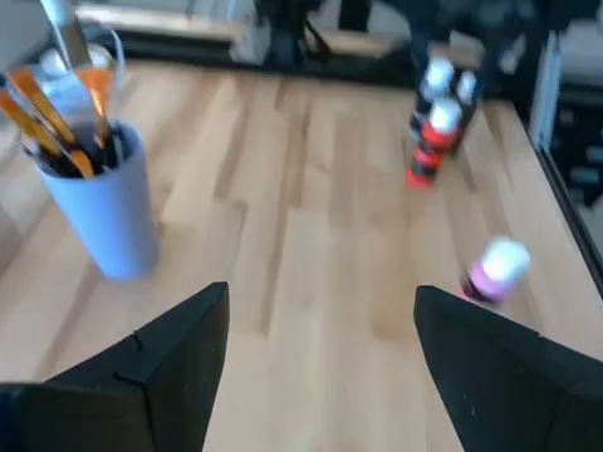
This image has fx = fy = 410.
Q1. Tell me how far into the scene pixel (x=550, y=166) sits, measured from the camera. Give it in inches. Reply in plain English.
A1. Somewhere near 21.2 inches.

Q2. closest to cam between pixel (x=118, y=52) and pixel (x=255, y=182)? Reply in plain English.
A2. pixel (x=255, y=182)

Q3. What's the depth to pixel (x=83, y=340) (inches)? Reply in plain English.
A3. Its depth is about 12.9 inches.

Q4. What's the camera's distance to pixel (x=94, y=74) (inches)? Reply in plain English.
A4. The camera is 11.9 inches from pixel (x=94, y=74).

